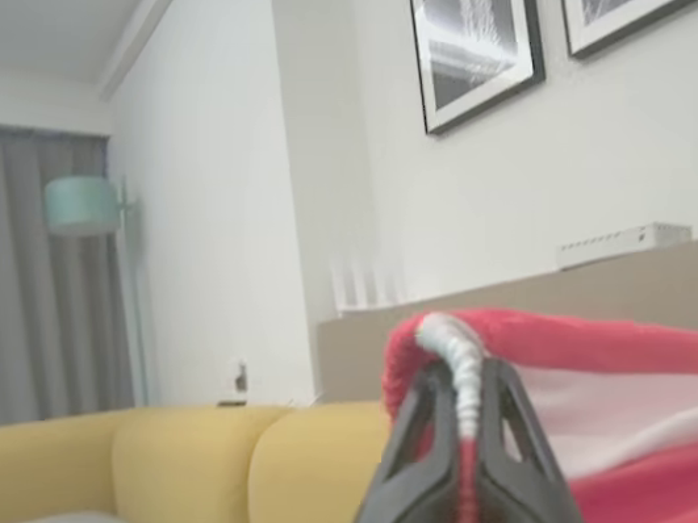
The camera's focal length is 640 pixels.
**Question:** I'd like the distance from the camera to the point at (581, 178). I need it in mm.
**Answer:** Estimated at 1308 millimetres.

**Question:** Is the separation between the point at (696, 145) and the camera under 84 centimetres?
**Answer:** no

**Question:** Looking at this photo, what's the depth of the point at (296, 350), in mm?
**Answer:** I'd say 1886 millimetres.

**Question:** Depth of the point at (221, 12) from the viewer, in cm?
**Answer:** I'd estimate 230.7 centimetres.

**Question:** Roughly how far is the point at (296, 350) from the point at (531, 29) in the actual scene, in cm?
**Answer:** I get 105.4 centimetres.

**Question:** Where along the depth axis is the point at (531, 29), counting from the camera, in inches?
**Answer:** The depth is 55.2 inches.

